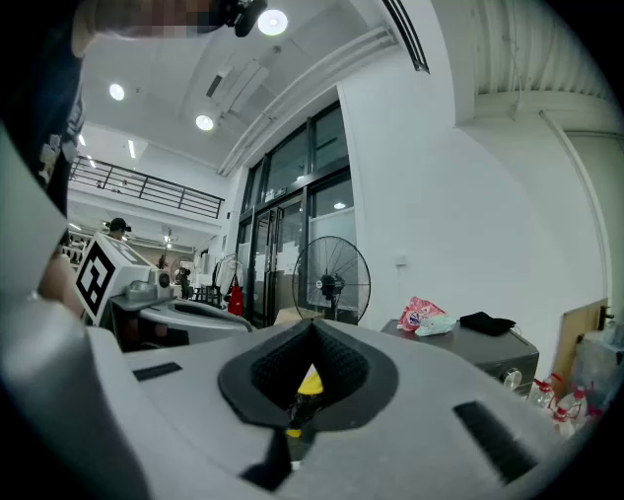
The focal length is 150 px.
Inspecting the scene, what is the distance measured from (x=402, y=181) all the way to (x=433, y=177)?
0.894 ft

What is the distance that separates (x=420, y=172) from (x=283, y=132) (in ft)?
11.596

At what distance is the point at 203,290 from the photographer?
3.196 m

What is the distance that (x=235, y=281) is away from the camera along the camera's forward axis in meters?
2.969

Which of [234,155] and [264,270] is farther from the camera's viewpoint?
[234,155]

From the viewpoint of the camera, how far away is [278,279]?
2.623 meters

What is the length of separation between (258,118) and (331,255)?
372.9cm

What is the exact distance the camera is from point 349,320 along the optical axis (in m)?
1.691

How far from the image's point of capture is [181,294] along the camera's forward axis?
107.31 inches

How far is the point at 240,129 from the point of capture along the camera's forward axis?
312.5cm

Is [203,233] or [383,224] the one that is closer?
[383,224]

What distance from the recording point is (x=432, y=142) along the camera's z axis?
0.964 m

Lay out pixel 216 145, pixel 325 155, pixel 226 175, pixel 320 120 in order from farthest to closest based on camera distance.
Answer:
1. pixel 226 175
2. pixel 216 145
3. pixel 320 120
4. pixel 325 155

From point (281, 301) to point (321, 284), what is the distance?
1598 millimetres

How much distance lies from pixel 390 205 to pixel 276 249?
211.6cm

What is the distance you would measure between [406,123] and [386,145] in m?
0.354

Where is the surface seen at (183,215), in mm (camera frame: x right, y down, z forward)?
(-3538, -942, 3298)

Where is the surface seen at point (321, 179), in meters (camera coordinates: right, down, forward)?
(0.156, -1.111, 2.219)

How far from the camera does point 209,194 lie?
3871mm

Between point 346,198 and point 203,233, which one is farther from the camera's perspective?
point 203,233

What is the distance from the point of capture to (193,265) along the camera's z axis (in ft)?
13.290

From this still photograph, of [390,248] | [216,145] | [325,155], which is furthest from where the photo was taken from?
[216,145]

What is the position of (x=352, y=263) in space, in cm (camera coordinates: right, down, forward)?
(40.4, 13.8, 145.3)
